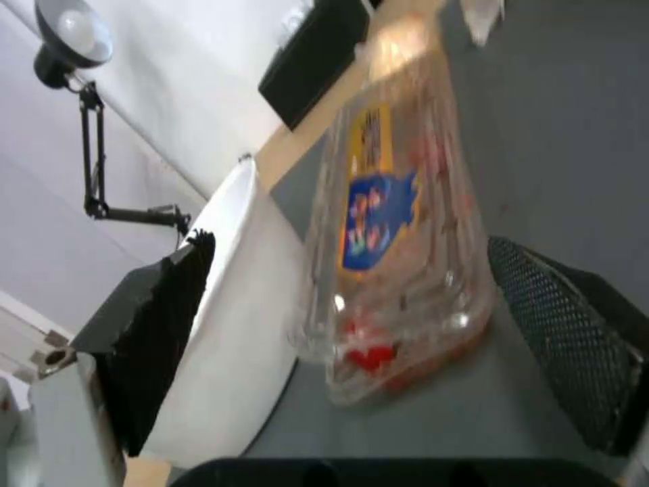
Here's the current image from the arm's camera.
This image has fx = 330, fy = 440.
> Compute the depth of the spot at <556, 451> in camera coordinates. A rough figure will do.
5 in
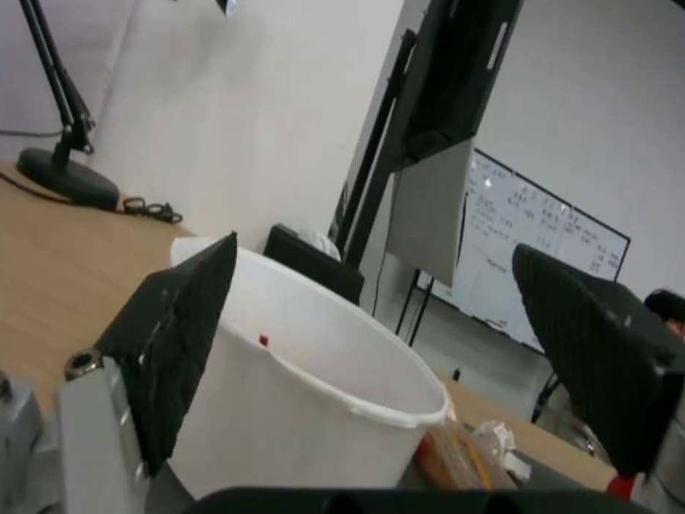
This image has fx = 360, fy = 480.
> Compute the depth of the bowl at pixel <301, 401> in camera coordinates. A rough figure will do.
8 in
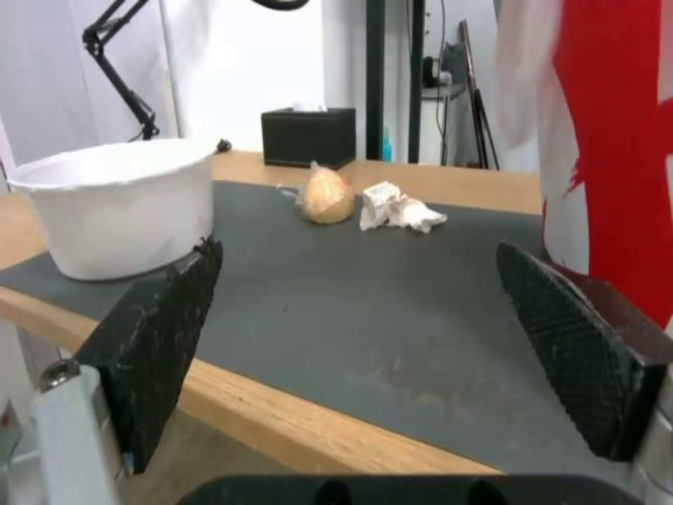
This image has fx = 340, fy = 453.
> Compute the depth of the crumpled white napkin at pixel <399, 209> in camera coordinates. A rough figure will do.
19 in
